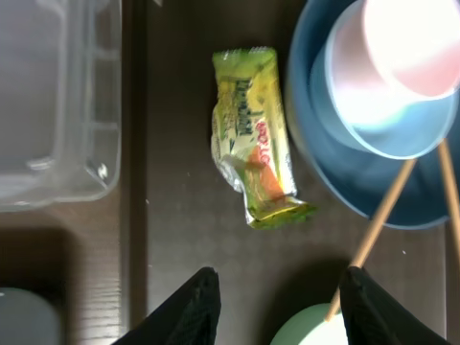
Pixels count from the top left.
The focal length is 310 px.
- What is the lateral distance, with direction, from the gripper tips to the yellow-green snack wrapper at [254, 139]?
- Left: 15mm.
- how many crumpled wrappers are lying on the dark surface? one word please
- one
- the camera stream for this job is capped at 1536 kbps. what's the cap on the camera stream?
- 1536 kbps
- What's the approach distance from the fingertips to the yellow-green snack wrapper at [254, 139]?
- ~134mm.
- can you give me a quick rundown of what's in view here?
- a shiny, crumpled wrapper lies on a dark brown surface, with a clear plastic container off to the left. on the right there are cups sitting in a blue dish, along with some thin wooden sticks. the black gripper fingers show at the bottom, near a pale green round item.
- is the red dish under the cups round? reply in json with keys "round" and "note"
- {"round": true, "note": "the dish under the cups is blue, not red"}
